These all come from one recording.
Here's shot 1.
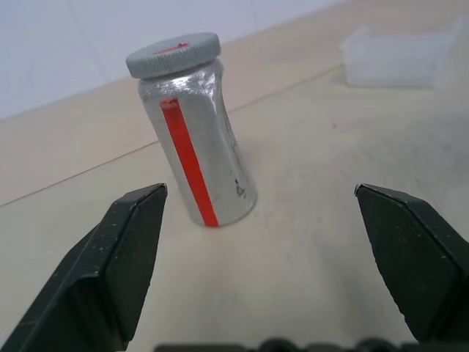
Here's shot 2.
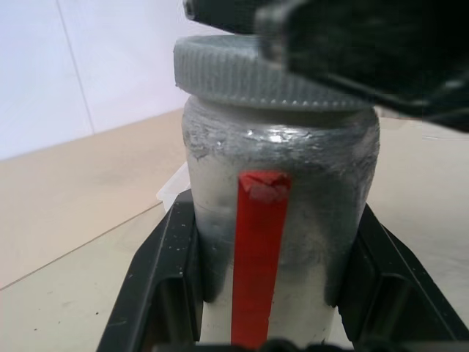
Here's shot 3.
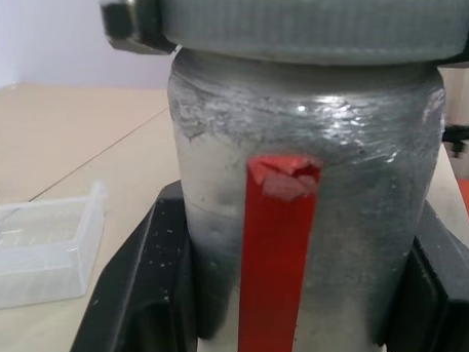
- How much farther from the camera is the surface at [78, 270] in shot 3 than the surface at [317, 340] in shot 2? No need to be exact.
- 18 centimetres
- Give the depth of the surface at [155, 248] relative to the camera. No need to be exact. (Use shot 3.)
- 7 centimetres
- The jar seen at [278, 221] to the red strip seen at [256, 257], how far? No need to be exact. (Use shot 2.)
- 1 centimetre
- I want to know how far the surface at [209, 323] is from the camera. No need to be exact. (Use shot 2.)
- 8 centimetres
